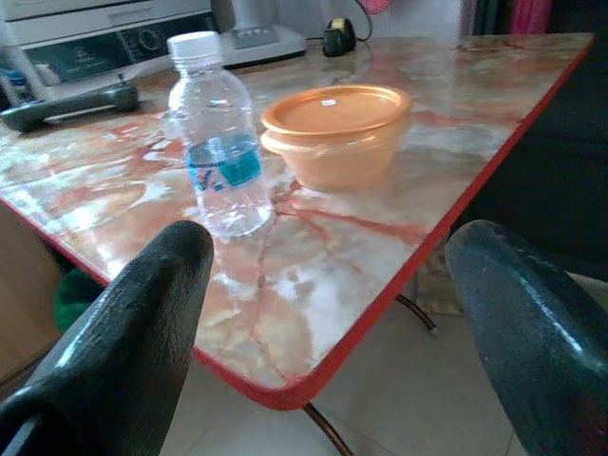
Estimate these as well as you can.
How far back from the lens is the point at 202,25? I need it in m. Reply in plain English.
The depth of the point at 202,25 is 1.215 m.

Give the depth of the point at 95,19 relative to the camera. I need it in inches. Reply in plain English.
Along the camera's viewing axis, the point at 95,19 is 38.2 in out.

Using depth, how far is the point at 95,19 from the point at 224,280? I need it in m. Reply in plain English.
The estimated distance from the point at 224,280 to the point at 95,19 is 1.025 m.

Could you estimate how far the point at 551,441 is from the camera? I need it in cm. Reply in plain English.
Along the camera's viewing axis, the point at 551,441 is 6.2 cm out.

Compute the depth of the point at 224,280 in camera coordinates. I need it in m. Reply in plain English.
The point at 224,280 lies at roughly 0.248 m from the camera.

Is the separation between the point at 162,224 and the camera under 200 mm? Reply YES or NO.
NO.

